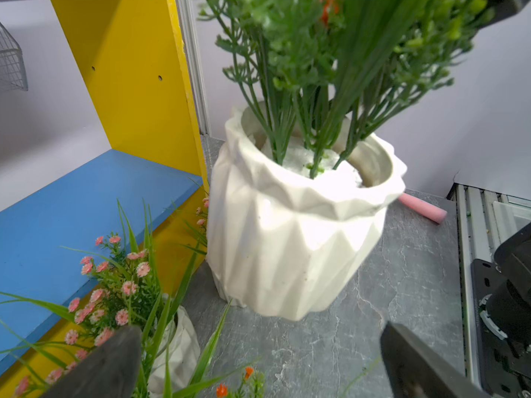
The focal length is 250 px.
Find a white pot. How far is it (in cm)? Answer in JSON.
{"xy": [294, 233], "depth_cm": 9.9}
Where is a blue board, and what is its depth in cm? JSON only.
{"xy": [8, 255], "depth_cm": 27.5}
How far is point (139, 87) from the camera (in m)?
0.333
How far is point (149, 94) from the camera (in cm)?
33.1
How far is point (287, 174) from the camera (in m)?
0.092
